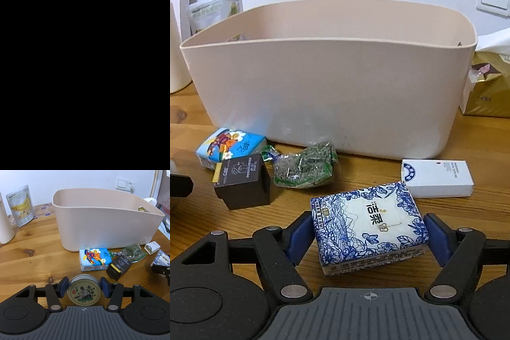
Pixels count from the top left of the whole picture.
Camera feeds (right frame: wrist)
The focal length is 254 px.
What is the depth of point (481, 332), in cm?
4.1
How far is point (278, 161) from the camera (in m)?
0.21
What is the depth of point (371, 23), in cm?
31.9
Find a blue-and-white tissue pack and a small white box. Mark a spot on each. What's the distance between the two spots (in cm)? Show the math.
Blue-and-white tissue pack: pixel (369, 228), depth ≈ 12.7 cm
Small white box: pixel (437, 179), depth ≈ 20.5 cm
Gap across the image ≈ 5.9 cm
Depth gap = 20.5 − 12.7 = 7.8 cm
Distance = √(gap across the image² + depth gap²) = √(5.9² + 7.8²) = 9.8 cm
